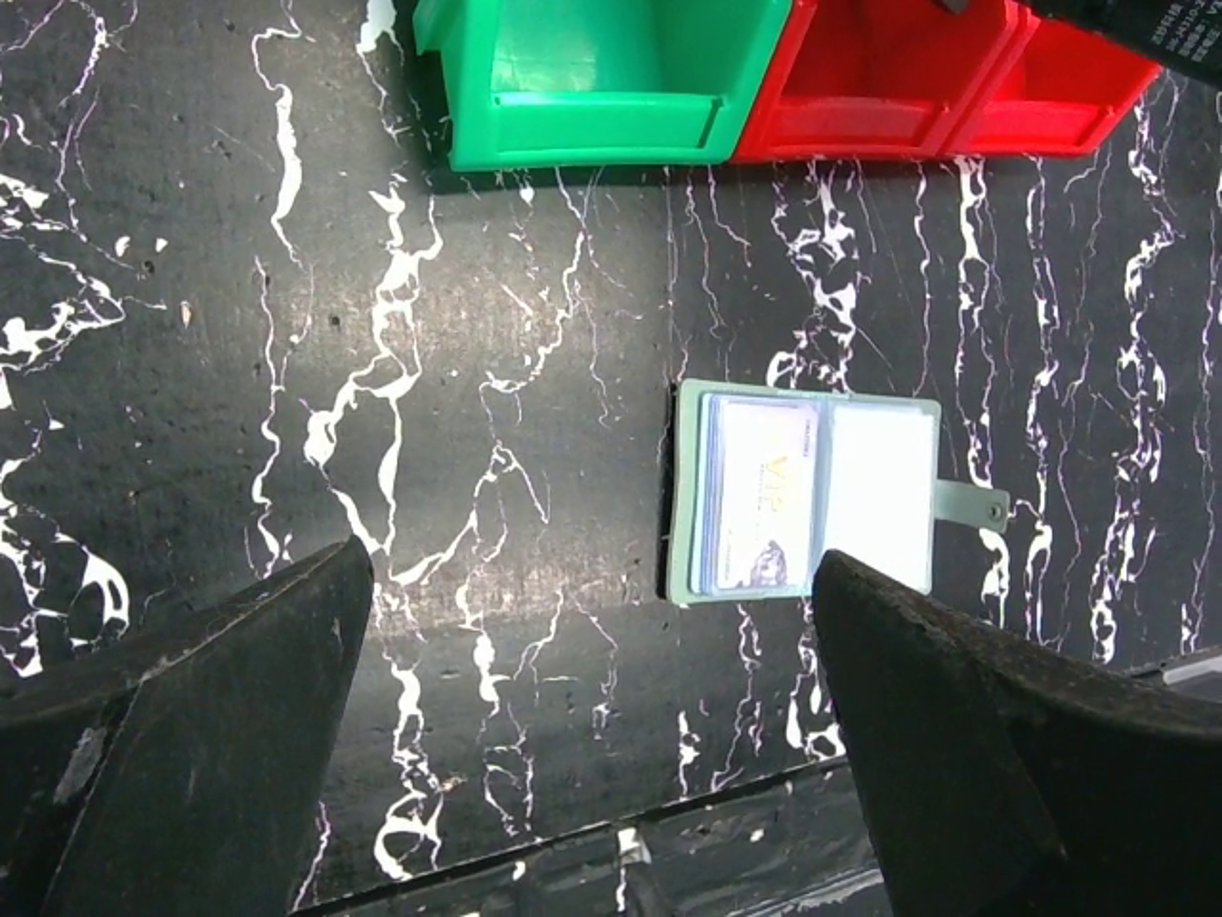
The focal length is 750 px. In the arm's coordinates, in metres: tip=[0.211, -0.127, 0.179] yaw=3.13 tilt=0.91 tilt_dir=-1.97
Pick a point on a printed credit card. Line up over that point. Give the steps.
Printed credit card: pixel (764, 501)
Going straight down, the gripper lands at: (415, 490)
Gap right in the image ≈ 0.160 m
Gap up in the image ≈ -0.009 m
Image right, in the arm's axes = (cos(yaw), sin(yaw)) = (cos(3.13), sin(3.13)) = (-1.000, 0.012)
Image up, in the arm's axes = (-sin(yaw), cos(yaw)) = (-0.012, -1.000)
Move = gap right * image right + gap up * image up = 0.160 * (-1.000, 0.012) + (-0.009) * (-0.012, -1.000) = (-0.160, 0.011) m
Target = tip + move = (0.211, -0.127) + (-0.160, 0.011) = (0.051, -0.116) m
Distance to move = sqrt((-0.160)^2 + 0.011^2) = 0.160 m
Lined up to begin with (within 0.02 m)? 0.160 >= 0.02, so no
